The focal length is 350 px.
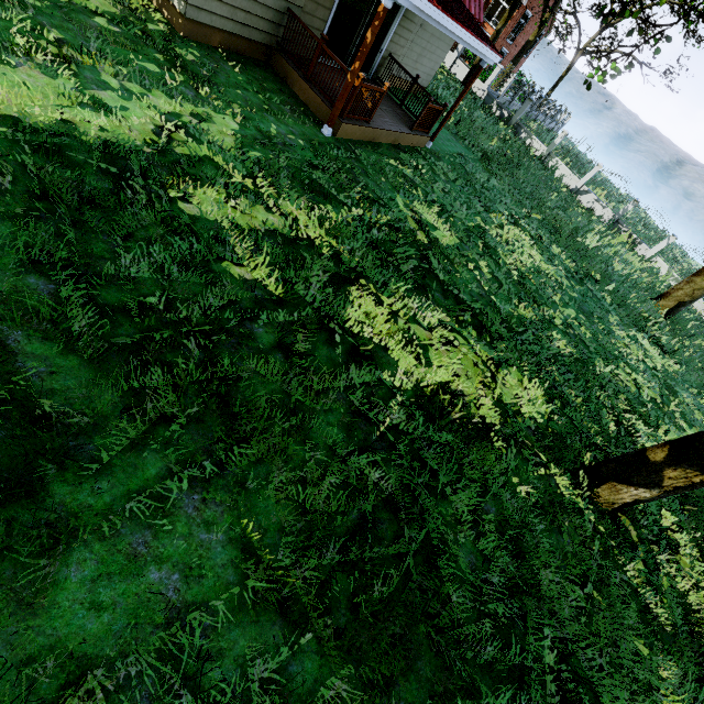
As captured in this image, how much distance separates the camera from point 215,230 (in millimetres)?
5004

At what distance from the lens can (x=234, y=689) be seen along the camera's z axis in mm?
2617

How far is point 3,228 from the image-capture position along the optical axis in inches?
141

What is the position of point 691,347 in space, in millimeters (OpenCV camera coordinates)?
(16374, -239, 16984)

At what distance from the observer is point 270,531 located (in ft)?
10.9

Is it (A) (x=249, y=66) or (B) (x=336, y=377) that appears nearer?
(B) (x=336, y=377)

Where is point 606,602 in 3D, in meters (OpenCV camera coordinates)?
(3.53, 3.47, 4.88)

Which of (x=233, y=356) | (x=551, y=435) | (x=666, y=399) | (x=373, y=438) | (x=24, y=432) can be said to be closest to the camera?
(x=24, y=432)

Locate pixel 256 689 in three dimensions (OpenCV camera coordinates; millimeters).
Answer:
(-711, 2520, 2631)

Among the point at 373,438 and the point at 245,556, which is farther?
the point at 373,438

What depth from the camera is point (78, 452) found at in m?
2.91

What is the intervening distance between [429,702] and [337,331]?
414 centimetres

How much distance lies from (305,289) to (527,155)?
2416 centimetres

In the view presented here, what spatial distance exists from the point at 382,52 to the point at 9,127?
1182cm

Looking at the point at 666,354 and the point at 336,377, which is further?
the point at 666,354

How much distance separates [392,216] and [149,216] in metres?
5.24

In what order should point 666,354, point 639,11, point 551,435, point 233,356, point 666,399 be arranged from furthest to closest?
point 666,354
point 666,399
point 639,11
point 551,435
point 233,356

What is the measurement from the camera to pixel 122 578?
2.63 meters

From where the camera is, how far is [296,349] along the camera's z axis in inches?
182

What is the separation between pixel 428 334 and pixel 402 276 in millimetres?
1411

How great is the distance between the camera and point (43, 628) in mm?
2312

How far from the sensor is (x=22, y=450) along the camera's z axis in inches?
101

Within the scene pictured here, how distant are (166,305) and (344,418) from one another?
249 cm
